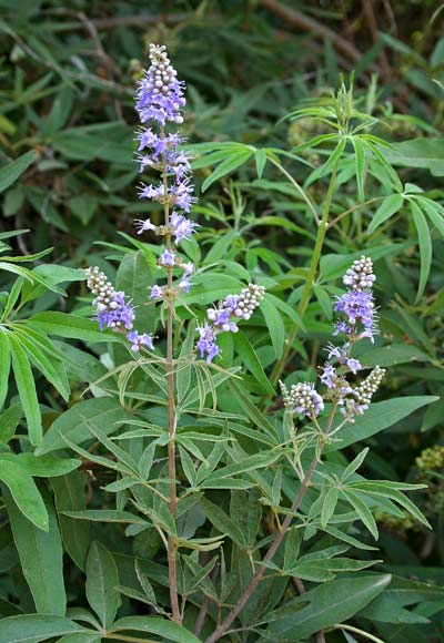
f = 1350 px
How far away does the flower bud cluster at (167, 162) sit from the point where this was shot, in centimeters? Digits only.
80.5
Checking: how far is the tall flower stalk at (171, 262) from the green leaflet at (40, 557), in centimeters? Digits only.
21.0
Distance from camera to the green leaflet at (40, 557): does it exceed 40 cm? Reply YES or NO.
YES
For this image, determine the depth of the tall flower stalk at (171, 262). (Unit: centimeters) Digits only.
80.2
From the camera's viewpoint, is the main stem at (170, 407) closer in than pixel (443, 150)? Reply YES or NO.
YES
